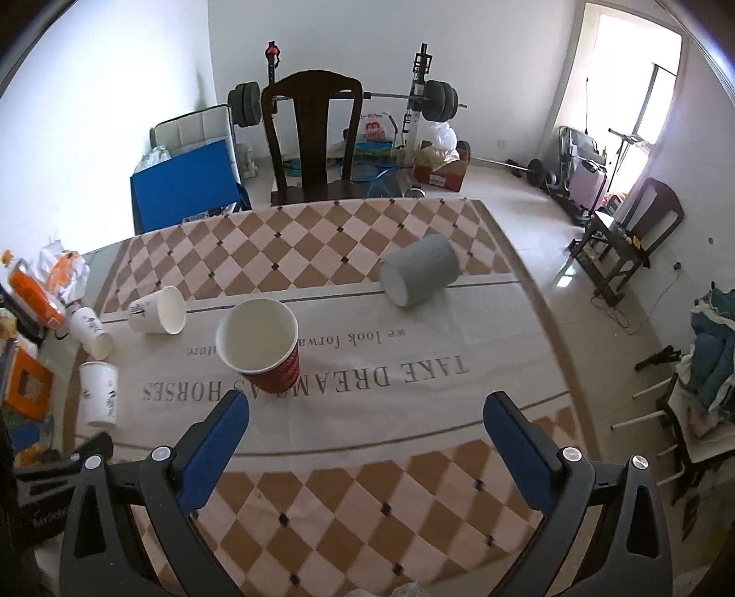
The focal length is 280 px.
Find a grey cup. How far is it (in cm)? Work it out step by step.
Location: (421, 275)
Endpoints: (407, 246), (432, 295)
Size in the image = √((432 − 407)² + (295 − 246)²) = 55 px
Actual size ≈ 8.2 cm
Distance = focal length × actual size ÷ size in the image = 280 × 8.2 ÷ 55 = 41.7 cm
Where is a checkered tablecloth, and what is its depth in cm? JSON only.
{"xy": [321, 495], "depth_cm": 28.2}
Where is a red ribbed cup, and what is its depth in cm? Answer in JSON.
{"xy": [261, 348], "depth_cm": 30.1}
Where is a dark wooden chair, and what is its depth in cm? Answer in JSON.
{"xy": [312, 137], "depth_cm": 103.3}
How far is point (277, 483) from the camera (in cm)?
28.5
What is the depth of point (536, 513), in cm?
26.1
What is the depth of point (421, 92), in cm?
152.6
